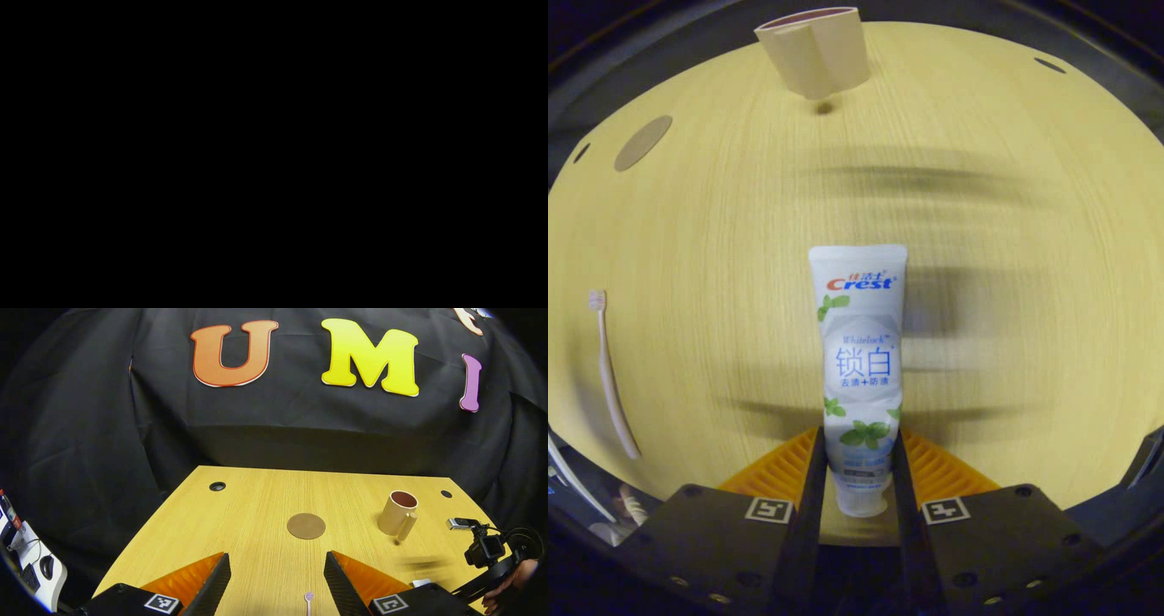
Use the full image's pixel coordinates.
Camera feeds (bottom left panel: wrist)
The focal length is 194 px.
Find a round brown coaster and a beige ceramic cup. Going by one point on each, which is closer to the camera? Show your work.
Round brown coaster: pixel (306, 526), depth ≈ 39.3 cm
Beige ceramic cup: pixel (399, 512), depth ≈ 32.7 cm
Comparison: 32.7 < 39.3
Closer: beige ceramic cup
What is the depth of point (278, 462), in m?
0.63
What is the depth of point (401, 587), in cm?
7.6
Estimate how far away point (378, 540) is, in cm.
34.8
